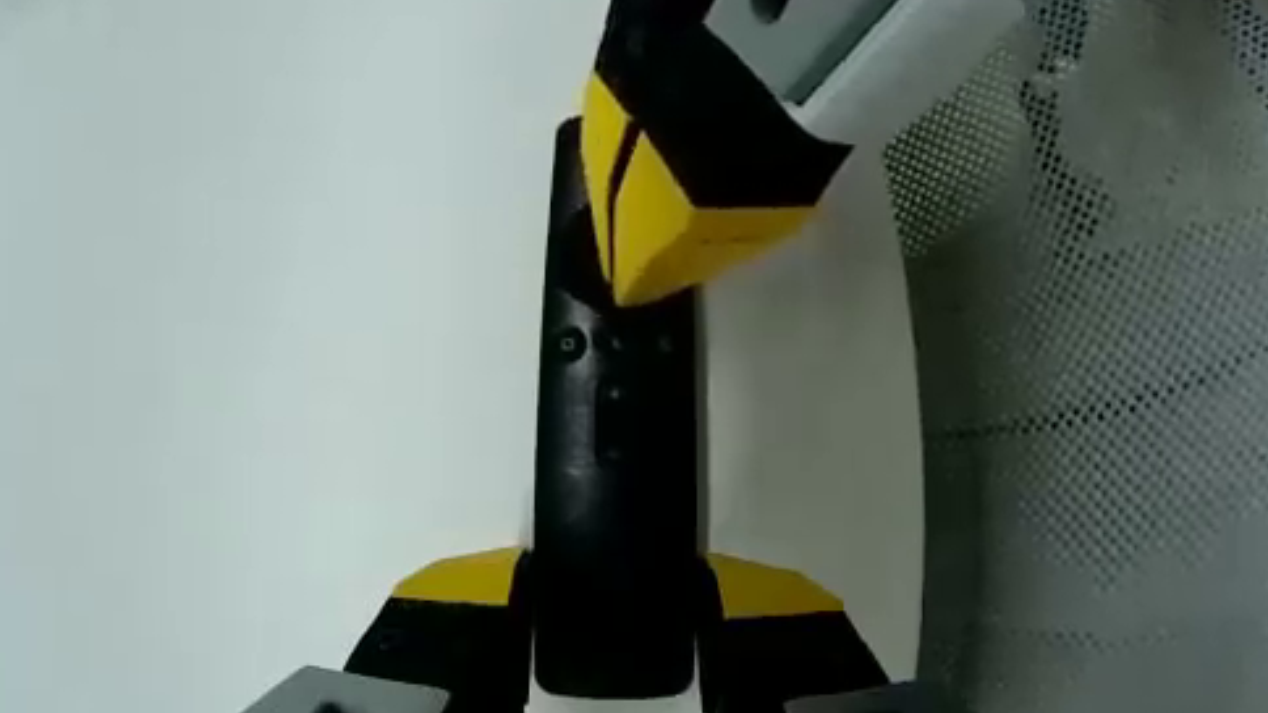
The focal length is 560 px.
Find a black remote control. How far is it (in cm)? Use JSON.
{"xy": [611, 483], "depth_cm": 11.8}
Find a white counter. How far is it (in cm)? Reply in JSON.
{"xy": [226, 287], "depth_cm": 14.0}
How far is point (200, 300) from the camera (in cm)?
13.8
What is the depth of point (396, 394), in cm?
13.5
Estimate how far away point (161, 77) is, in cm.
16.6
